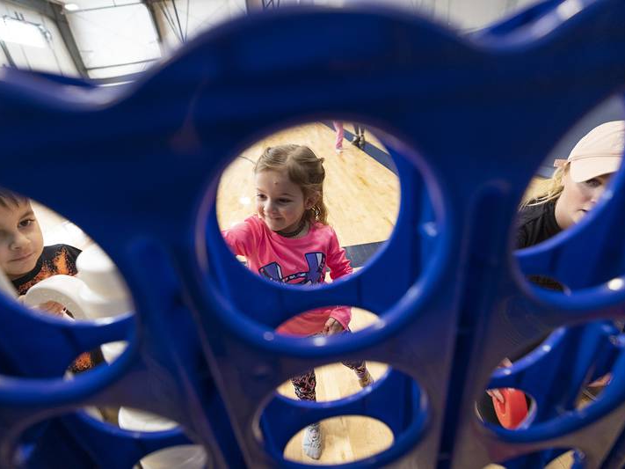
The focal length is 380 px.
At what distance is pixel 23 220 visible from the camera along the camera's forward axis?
0.67 meters

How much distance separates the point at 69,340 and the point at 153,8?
7185 millimetres

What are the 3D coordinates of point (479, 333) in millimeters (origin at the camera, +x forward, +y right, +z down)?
(266, 116, 69)

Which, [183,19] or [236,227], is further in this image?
[183,19]

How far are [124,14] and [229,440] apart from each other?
7237 millimetres

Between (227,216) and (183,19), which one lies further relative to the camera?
(183,19)

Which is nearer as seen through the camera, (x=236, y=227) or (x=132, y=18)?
(x=236, y=227)

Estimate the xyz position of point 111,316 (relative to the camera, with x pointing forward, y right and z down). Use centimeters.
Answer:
(43, -23, 9)

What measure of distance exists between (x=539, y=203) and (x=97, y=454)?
847 millimetres

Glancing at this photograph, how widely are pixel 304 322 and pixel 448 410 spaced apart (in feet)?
1.69

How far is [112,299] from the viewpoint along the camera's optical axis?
1.38ft

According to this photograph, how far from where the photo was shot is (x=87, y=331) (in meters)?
0.36

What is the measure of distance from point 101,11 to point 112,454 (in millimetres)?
7183

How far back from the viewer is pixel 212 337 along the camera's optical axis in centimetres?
23

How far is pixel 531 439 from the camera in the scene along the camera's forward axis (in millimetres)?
361

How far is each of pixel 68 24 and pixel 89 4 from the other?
489 millimetres

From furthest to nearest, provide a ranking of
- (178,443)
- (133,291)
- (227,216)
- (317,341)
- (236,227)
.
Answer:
(227,216) → (236,227) → (178,443) → (317,341) → (133,291)

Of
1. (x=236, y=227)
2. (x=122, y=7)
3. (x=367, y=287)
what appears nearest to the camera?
(x=367, y=287)

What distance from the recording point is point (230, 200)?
2.69 metres

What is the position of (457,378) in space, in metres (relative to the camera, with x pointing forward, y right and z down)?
(0.30, 0.11, 0.11)

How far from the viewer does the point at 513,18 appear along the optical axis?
35cm

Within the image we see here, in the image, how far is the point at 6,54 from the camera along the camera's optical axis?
13.6 ft

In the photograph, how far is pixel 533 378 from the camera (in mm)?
474
